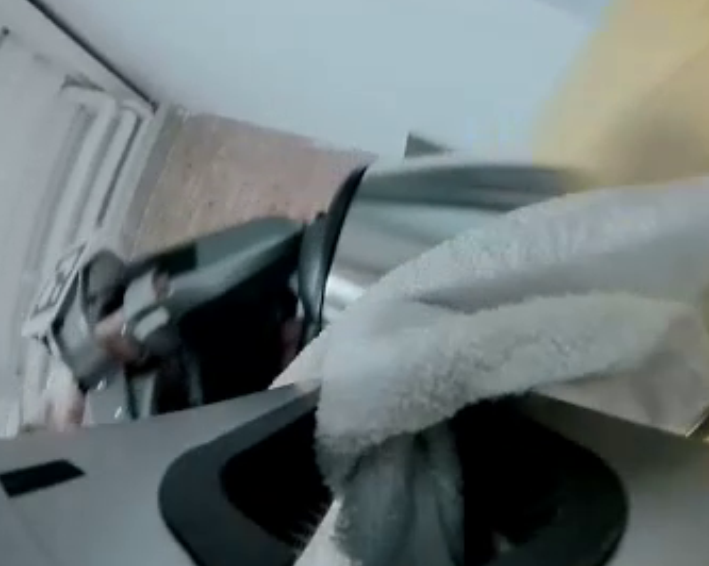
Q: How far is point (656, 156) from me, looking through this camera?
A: 0.6 feet
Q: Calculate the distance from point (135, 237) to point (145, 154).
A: 1.6 feet
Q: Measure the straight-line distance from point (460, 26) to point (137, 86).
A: 6.4 feet
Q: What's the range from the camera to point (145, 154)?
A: 5.6 feet
